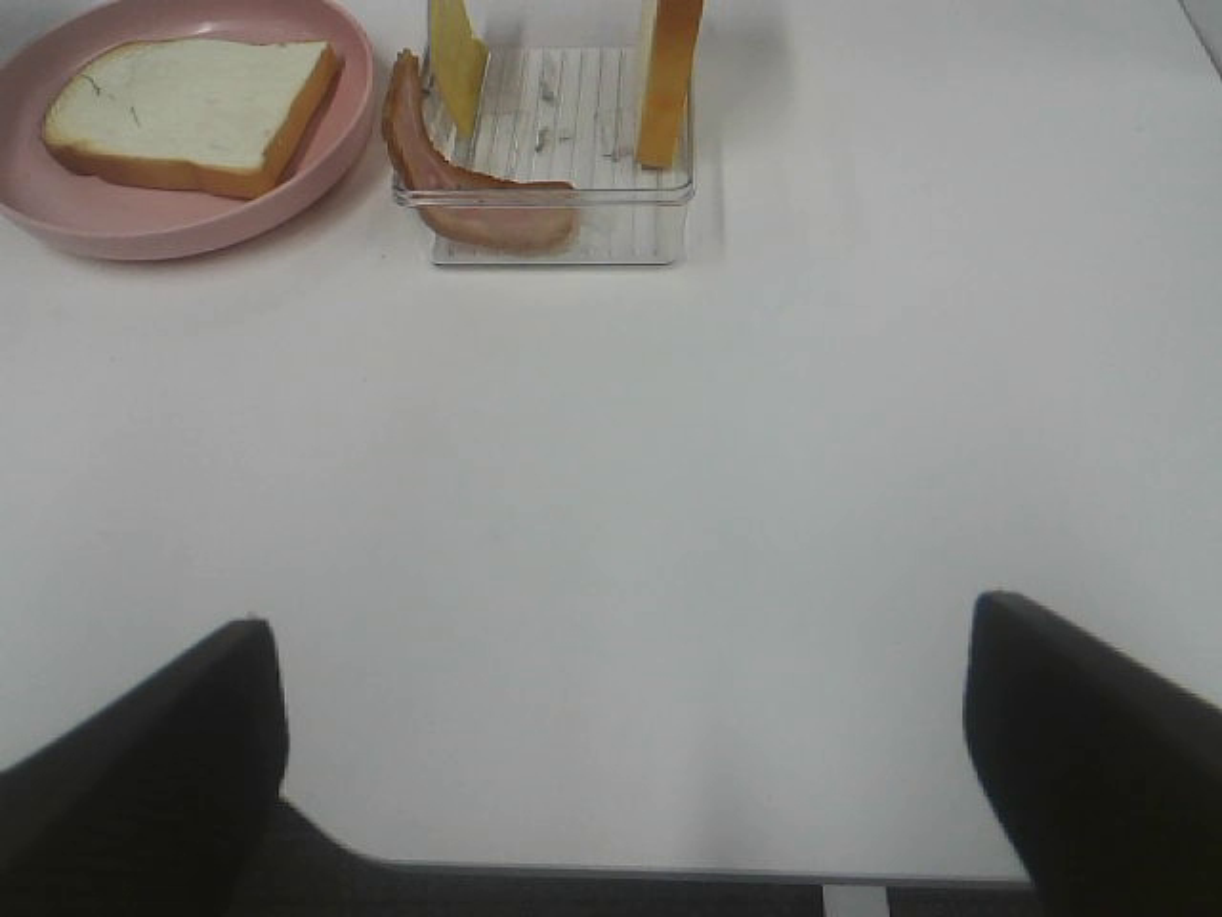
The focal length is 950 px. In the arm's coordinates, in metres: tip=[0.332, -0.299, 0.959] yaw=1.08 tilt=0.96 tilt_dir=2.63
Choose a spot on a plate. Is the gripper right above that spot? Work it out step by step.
Plate: pixel (96, 218)
Where the gripper would land: (583, 911)
Gap right in the image ≈ -0.233 m
Gap up in the image ≈ 0.303 m
Image right, in the arm's axes = (cos(yaw), sin(yaw)) = (cos(1.08), sin(1.08)) = (0.471, 0.882)
Image up, in the arm's axes = (-sin(yaw), cos(yaw)) = (-0.882, 0.471)
Move = gap right × image right + gap up × image up = -0.233 × (0.471, 0.882) + 0.303 × (-0.882, 0.471) = (-0.377, -0.063) m
Goal = tip + move = (0.332, -0.299) + (-0.377, -0.063) = (-0.045, -0.362) m
Distance to move = √((-0.377)² + (-0.063)²) = 0.382 m
Lined up (within 0.02 m)? 0.382 ≥ 0.02, so no
